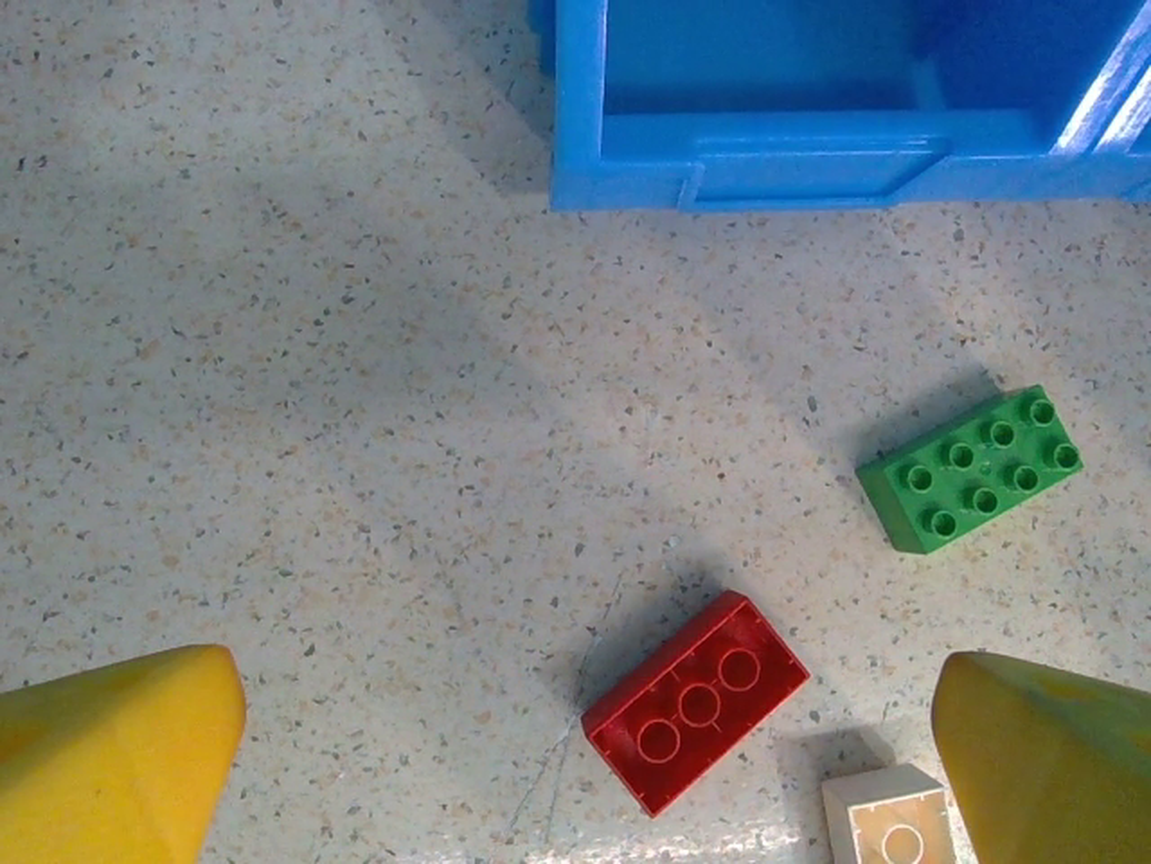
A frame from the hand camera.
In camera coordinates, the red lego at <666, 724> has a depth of 8.3 in.
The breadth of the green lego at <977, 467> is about 1.2 in.
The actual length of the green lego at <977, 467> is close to 2.6 in.
